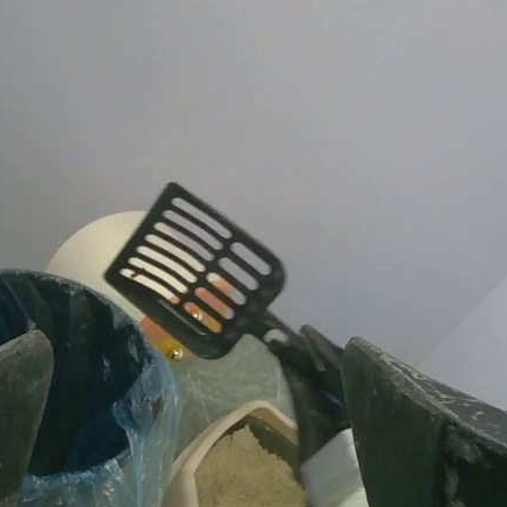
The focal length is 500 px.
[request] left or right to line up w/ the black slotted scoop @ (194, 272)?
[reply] Left.
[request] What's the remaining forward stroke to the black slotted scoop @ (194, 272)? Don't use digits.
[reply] Seventeen centimetres.
